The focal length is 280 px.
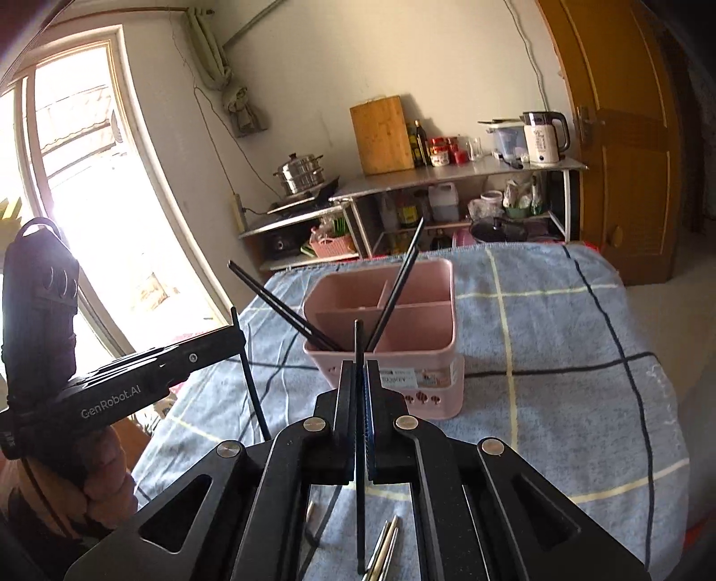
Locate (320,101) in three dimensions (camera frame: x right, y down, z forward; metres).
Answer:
(-0.219, -1.206, 1.340)

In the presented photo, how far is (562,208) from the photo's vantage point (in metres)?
1.023

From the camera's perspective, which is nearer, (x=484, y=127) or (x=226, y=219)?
(x=484, y=127)

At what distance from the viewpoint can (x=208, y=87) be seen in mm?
1141

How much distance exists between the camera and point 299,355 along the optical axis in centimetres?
42.8

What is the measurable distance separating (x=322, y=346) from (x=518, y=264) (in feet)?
1.237

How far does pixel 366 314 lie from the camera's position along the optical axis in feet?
0.890

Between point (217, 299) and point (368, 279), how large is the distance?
1453mm

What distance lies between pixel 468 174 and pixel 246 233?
4.016ft

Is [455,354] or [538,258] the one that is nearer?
[455,354]

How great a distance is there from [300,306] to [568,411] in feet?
1.637

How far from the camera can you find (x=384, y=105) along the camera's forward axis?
1234mm

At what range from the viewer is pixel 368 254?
55.04 inches

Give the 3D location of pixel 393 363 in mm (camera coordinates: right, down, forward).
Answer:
(32, 56, 237)

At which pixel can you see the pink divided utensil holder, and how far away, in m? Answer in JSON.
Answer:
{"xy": [430, 331], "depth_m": 0.256}

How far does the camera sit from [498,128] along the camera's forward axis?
977 millimetres

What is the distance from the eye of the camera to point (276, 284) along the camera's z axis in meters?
0.678

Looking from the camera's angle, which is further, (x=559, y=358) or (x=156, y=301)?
(x=156, y=301)
